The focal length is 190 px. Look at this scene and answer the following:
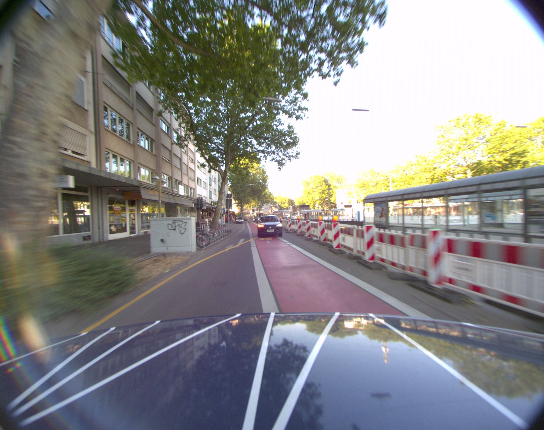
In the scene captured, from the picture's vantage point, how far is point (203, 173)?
116 ft

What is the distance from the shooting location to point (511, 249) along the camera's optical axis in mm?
7183

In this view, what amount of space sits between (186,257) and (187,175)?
2196 cm

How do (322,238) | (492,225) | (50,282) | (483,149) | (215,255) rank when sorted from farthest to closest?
(483,149) → (492,225) → (322,238) → (215,255) → (50,282)

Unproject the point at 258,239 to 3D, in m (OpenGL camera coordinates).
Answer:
(-1.04, -1.61, -13.56)

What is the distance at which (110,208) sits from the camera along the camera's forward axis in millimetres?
14401

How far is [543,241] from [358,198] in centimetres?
6002

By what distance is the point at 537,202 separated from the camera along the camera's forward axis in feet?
22.1

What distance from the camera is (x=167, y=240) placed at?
795 centimetres

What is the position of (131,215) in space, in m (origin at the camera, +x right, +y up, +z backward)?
(-10.56, 0.16, -14.25)

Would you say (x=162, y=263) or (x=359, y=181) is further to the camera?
(x=359, y=181)

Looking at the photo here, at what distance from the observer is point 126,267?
13.1ft

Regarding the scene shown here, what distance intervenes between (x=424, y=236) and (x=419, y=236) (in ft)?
1.84

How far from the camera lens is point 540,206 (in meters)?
6.64

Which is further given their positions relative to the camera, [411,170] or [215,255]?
[411,170]

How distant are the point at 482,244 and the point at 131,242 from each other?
18210mm

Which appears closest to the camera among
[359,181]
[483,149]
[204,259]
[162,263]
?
[162,263]

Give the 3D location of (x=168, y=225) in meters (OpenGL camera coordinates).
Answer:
(-4.32, -0.36, -7.90)

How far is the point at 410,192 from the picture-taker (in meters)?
11.9

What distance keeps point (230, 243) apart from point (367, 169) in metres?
58.4

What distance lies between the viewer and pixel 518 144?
87.0 ft

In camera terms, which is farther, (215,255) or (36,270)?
(215,255)

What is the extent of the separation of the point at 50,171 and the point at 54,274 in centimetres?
158
